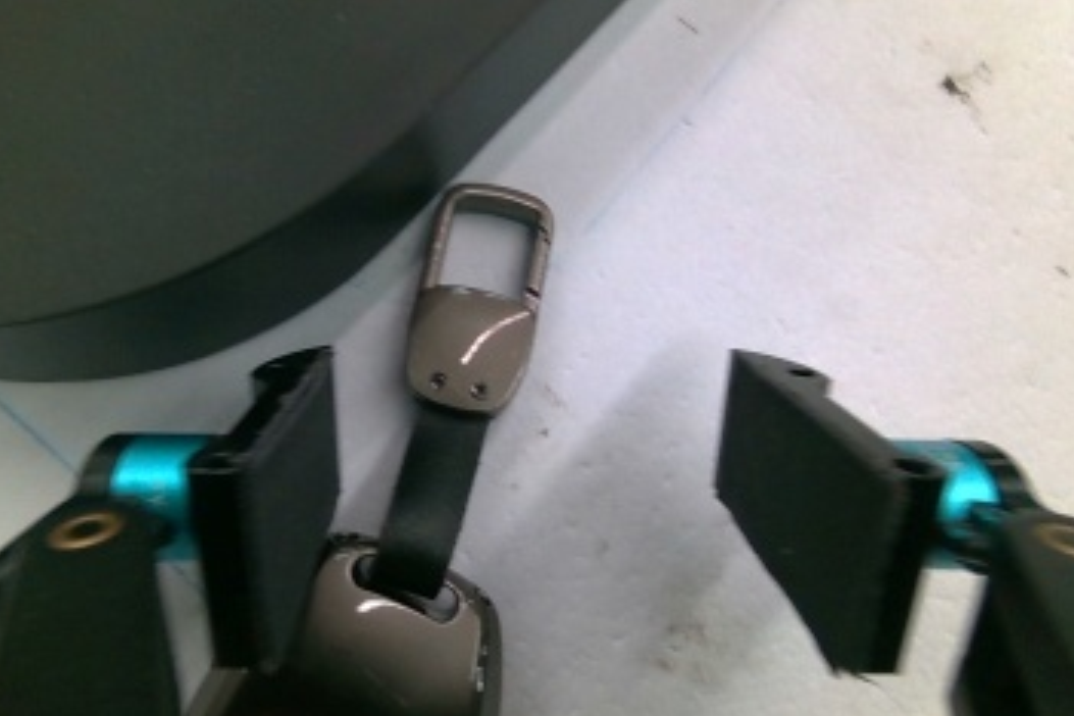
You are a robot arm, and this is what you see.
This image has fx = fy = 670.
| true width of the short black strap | 1.0cm. |
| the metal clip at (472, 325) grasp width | 2.1cm. |
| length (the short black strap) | 2.8cm. |
